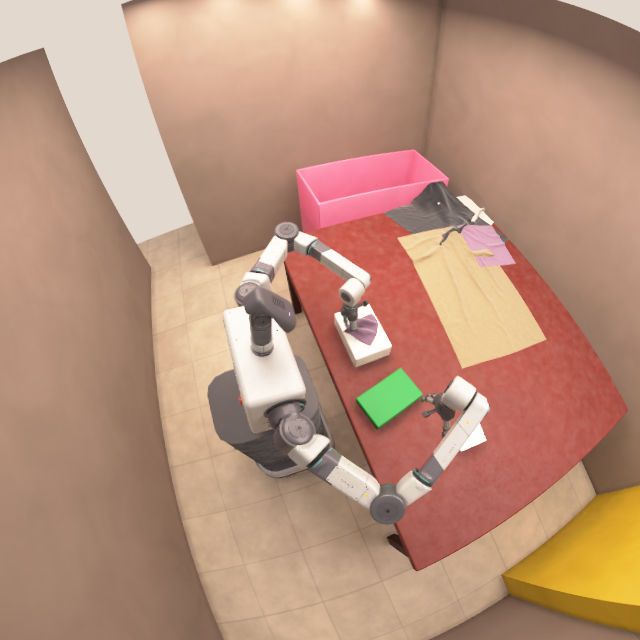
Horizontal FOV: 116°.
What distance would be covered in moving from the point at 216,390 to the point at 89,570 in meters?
0.965

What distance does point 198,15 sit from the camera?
44.84 inches

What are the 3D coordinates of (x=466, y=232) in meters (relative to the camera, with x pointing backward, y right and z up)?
(-1.881, 0.965, 0.576)

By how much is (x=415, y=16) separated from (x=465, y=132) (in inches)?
39.17

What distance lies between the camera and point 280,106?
1857 mm

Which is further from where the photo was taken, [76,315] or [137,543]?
[76,315]

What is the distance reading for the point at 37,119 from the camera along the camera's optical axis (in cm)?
103.7

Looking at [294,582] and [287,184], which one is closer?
[294,582]

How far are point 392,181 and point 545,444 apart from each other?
232.4 cm

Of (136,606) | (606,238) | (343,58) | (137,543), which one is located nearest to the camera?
(136,606)

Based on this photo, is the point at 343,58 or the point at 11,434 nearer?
the point at 11,434

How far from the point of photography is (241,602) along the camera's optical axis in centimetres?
136.2

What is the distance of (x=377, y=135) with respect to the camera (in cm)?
229.6

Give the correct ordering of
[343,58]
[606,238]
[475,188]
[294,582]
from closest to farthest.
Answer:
1. [606,238]
2. [294,582]
3. [343,58]
4. [475,188]

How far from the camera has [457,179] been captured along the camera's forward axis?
229.0cm

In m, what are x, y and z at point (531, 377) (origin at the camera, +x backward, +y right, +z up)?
(-1.336, 1.068, -0.290)

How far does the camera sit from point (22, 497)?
0.591 meters

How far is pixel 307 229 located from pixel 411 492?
7.031 feet

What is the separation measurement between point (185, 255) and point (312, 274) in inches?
72.03

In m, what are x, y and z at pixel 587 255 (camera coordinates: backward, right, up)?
(-1.357, 1.560, 0.376)

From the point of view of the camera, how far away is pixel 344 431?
1983 millimetres

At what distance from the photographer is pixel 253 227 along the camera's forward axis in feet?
8.752

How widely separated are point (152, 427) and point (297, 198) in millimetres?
2136
